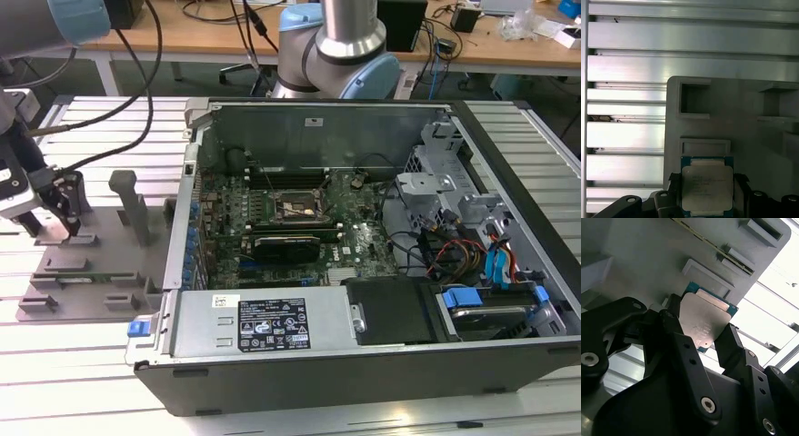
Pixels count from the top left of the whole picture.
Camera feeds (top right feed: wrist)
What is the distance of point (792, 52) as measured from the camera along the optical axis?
0.709 ft

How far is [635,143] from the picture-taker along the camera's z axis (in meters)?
0.219

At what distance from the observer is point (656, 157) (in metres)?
0.218

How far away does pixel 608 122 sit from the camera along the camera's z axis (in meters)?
0.219

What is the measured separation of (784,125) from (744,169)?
7.2cm

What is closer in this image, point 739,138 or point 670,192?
point 670,192

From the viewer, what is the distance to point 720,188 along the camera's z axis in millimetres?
142

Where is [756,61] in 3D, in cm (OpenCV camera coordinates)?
(8.2, -5.7, 21.6)

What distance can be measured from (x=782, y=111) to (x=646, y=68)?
6.59 inches

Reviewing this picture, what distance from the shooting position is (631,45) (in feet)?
0.716

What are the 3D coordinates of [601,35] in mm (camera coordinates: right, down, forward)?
(-106, -88, 218)

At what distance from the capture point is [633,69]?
21.8 cm

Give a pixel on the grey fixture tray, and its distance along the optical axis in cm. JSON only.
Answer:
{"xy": [742, 132], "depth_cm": 21.1}

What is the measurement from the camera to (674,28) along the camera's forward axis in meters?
0.217

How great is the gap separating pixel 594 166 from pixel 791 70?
0.881 ft

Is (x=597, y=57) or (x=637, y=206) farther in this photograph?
(x=597, y=57)

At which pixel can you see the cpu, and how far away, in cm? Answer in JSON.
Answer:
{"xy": [706, 186], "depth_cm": 14.2}

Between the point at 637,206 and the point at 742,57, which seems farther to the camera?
the point at 742,57
